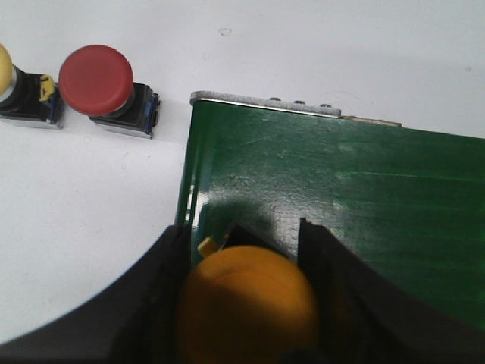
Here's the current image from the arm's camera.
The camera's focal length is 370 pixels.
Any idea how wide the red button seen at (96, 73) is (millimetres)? 37 millimetres or so.
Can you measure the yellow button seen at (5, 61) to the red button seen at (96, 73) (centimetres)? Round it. Approximately 5 centimetres.
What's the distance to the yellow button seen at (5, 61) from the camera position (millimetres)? Its depth is about 196 millimetres.
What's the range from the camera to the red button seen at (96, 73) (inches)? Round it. 8 inches.
